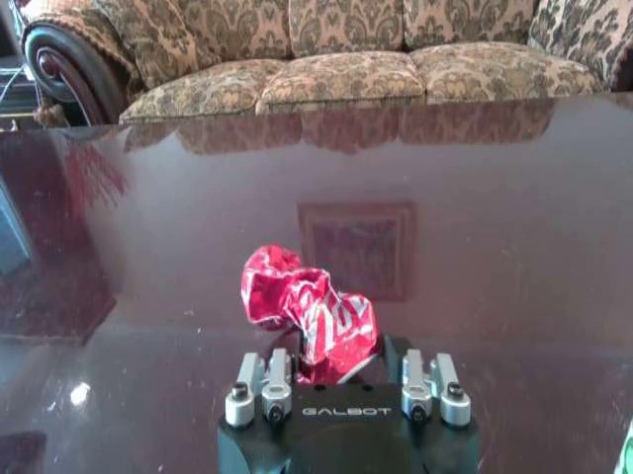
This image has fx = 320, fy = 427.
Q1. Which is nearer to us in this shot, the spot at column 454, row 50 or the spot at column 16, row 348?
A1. The spot at column 16, row 348

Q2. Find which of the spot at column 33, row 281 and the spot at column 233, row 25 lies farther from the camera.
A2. The spot at column 233, row 25

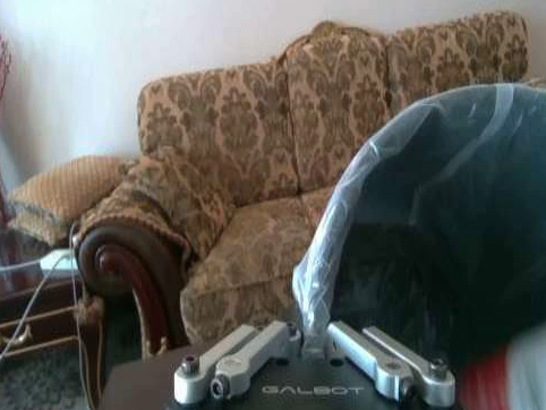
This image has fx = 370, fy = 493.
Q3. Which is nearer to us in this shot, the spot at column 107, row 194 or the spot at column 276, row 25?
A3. The spot at column 107, row 194

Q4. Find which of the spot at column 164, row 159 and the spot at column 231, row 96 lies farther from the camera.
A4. The spot at column 231, row 96

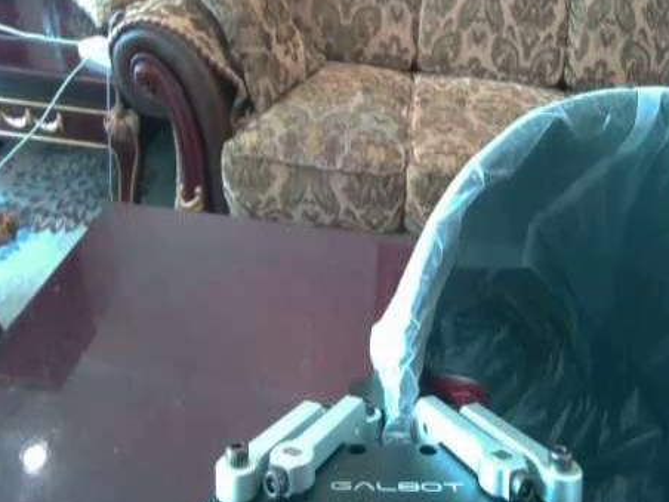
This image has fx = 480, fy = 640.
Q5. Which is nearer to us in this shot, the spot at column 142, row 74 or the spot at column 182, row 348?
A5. The spot at column 182, row 348

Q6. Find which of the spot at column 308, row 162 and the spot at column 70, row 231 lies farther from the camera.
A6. The spot at column 70, row 231

